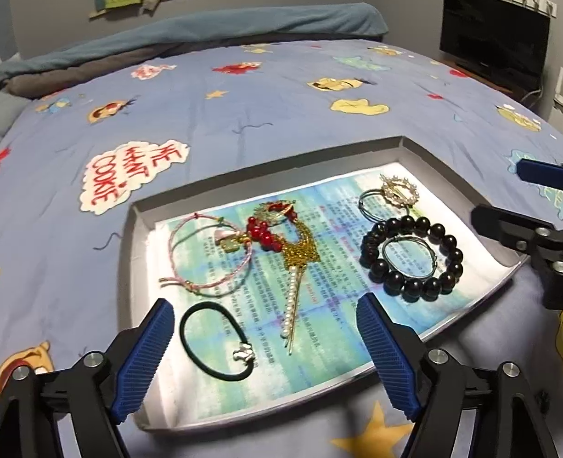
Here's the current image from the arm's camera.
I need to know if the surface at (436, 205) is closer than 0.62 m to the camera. yes
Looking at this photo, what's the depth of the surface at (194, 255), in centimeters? ~22.3 cm
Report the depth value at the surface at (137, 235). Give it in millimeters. ~218 mm
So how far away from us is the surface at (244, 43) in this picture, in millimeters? ~934 mm
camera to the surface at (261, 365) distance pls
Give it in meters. ~0.158 m
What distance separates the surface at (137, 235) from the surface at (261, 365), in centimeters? ~14.8 cm
